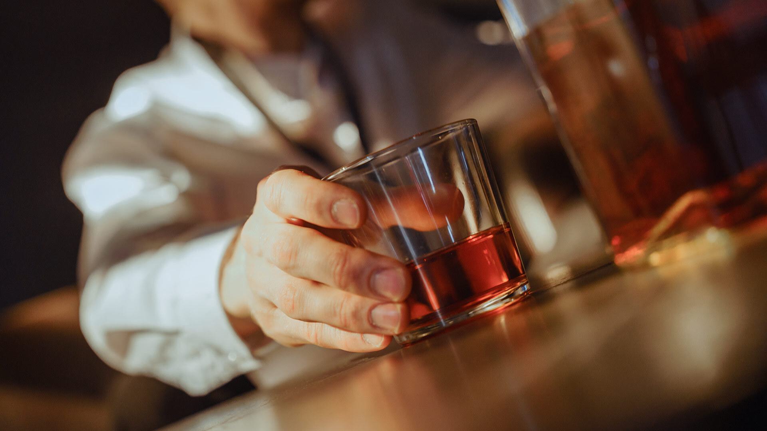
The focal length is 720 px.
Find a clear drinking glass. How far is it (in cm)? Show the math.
Location: (439, 225)
Edges: (403, 141), (475, 314)
Apparent size = sqrt((475 - 403)^2 + (314 - 141)^2) = 187 px
Real size: about 9.2 cm
Depth = focal length * real size / apparent size = 720 * 9.2 / 187 = 35.4 cm
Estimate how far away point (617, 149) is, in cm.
38.9
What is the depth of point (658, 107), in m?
0.375
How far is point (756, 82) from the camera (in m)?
0.363
